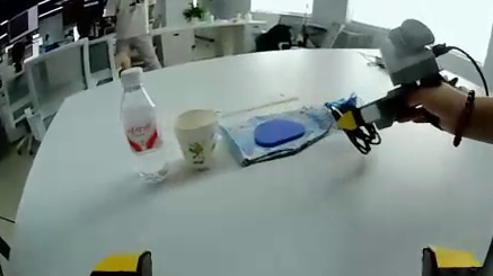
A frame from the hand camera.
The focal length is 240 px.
Input: is the paper cup over 10 centimetres wide
True or false?
Output: False
Input: Which is the more distant of the paper cup and the bottle?
Output: The paper cup
